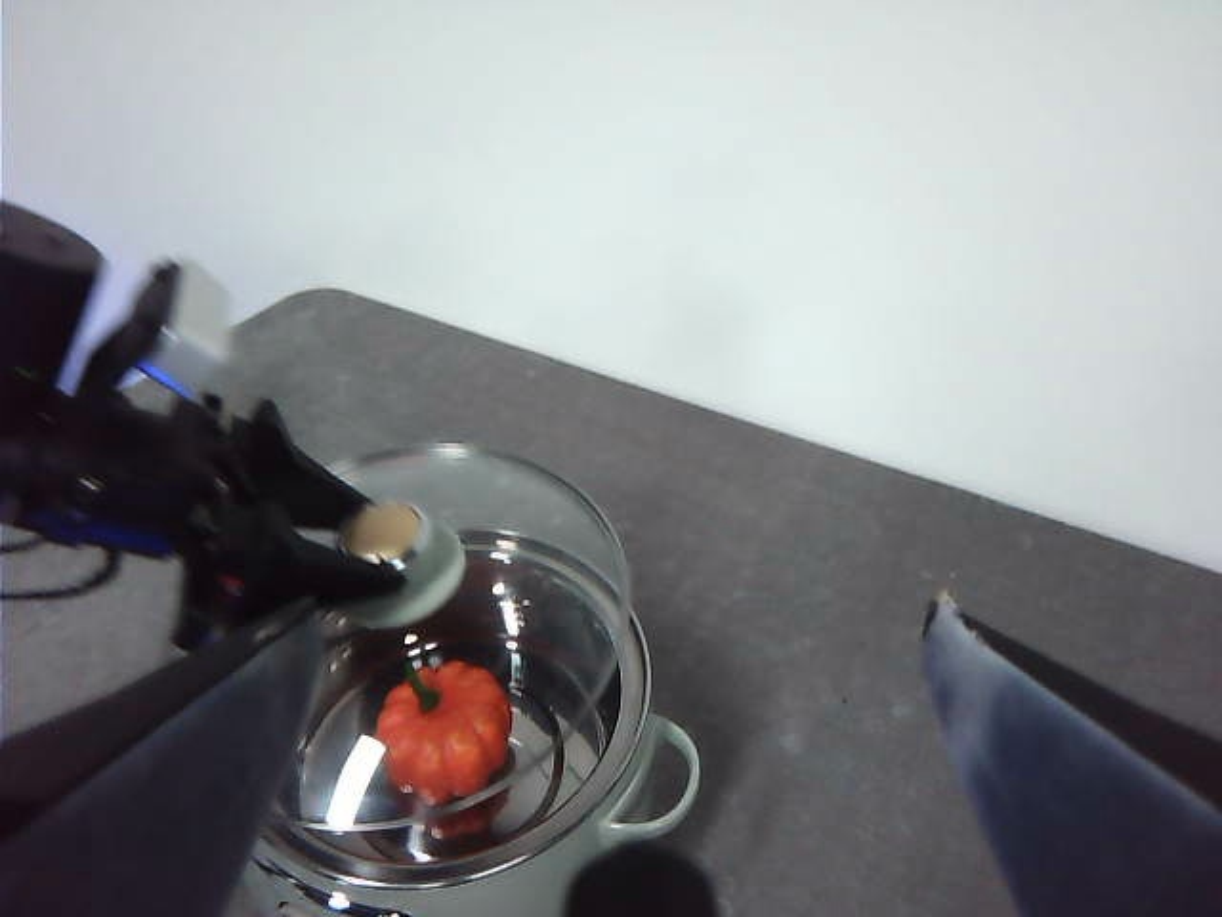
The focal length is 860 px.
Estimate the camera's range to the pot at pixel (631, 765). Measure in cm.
I'd estimate 45.6cm.
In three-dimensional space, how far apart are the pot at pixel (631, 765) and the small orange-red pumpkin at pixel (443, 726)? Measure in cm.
Around 11.5cm, point to point.
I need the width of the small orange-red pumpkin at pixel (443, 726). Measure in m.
Approximately 0.076m.
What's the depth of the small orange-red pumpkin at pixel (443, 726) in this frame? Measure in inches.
Somewhere near 19.6in.
